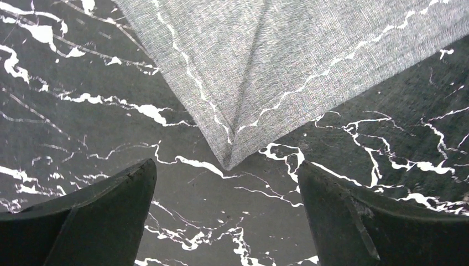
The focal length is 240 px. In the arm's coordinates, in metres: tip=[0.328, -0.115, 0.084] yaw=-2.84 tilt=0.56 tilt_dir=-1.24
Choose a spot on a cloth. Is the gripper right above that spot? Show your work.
Cloth: at (262, 62)
Spot straight below the gripper: (229, 130)
Offset right in the image ~ 0.029 m
Offset up in the image ~ 0.059 m
Image right, in the arm's axes = (cos(yaw), sin(yaw)) = (cos(-2.84), sin(-2.84)) = (-0.955, -0.297)
Image up, in the arm's axes = (-sin(yaw), cos(yaw)) = (0.297, -0.955)
Move = offset right * image right + offset up * image up = 0.029 * (-0.955, -0.297) + 0.059 * (0.297, -0.955) = (-0.010, -0.065) m
Target = tip + move = (0.328, -0.115) + (-0.010, -0.065) = (0.318, -0.180) m
Length of the move = sqrt((-0.010)**2 + (-0.065)**2) = 0.066 m
Lined up (within 0.02 m)? 0.066 >= 0.02, so no
